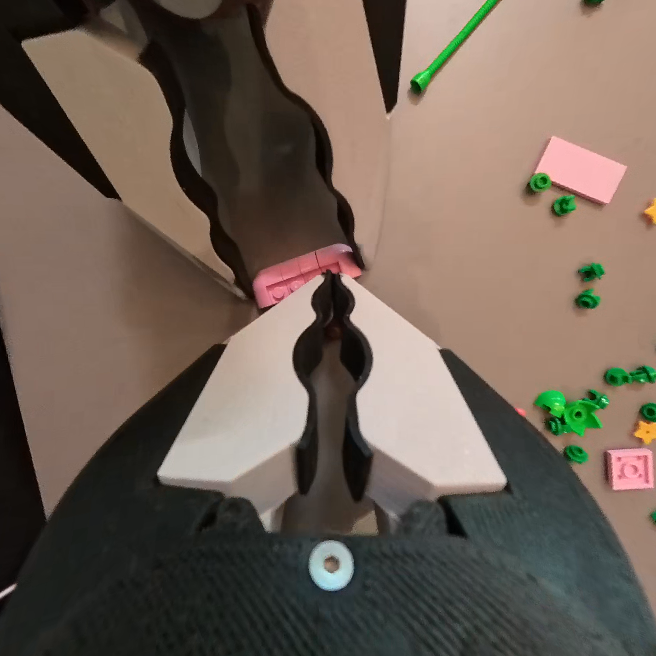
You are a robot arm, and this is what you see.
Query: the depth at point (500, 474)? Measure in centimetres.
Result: 6.7 centimetres.
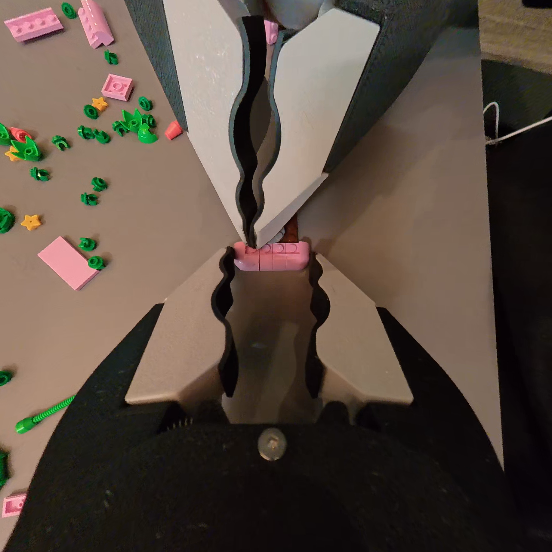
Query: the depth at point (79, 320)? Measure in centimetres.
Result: 13.8 centimetres.
